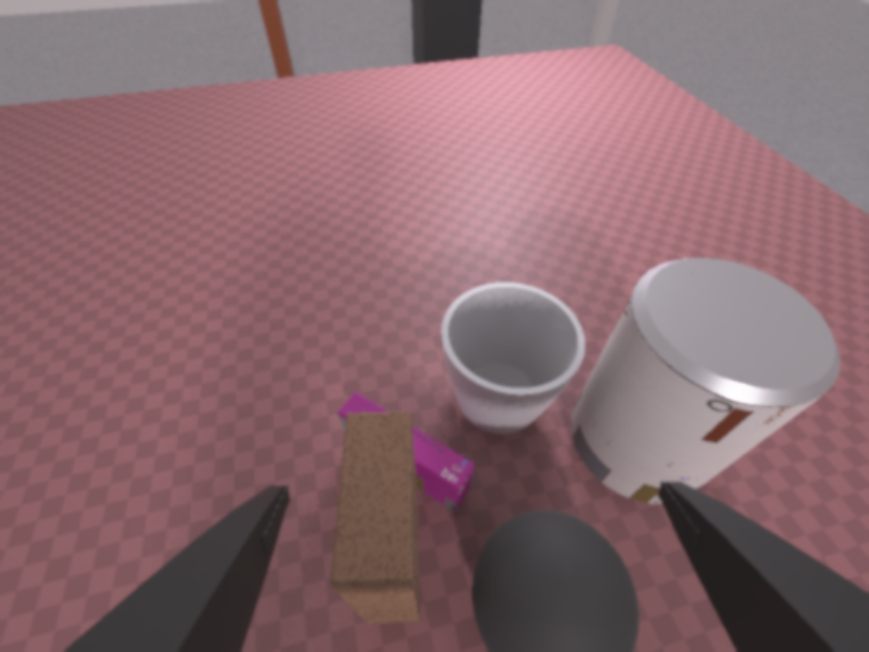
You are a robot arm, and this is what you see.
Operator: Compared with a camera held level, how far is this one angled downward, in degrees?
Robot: 50°
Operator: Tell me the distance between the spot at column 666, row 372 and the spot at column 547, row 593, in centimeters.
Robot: 8.8 cm
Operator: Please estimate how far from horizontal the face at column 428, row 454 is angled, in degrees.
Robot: 1°
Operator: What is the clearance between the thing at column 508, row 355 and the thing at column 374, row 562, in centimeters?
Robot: 4.3 cm
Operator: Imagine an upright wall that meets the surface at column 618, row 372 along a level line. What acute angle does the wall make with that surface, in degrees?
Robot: 0°
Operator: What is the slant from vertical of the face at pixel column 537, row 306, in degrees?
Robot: 6°
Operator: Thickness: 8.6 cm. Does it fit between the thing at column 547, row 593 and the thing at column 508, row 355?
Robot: No
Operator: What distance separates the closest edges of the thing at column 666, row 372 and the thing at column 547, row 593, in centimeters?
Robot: 3.8 cm
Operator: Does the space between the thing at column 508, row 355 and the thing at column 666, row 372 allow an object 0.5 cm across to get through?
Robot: Yes
